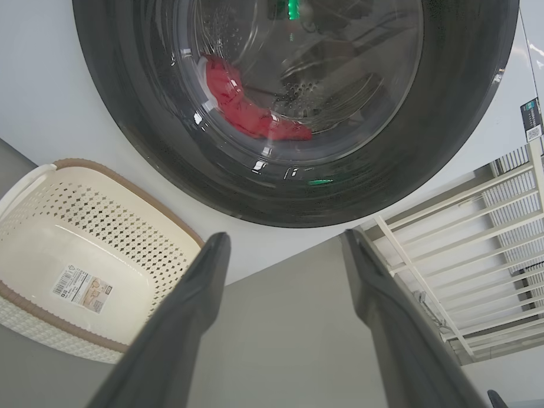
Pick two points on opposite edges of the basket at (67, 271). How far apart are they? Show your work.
Real span ≈ 24.9 cm
Endpoints: (25, 335), (128, 181)
Apparent span = √((128 - 25)² + (335 - 181)²) = 185 px
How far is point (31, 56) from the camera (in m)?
0.362
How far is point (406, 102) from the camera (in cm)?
38.0
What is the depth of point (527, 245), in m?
1.925
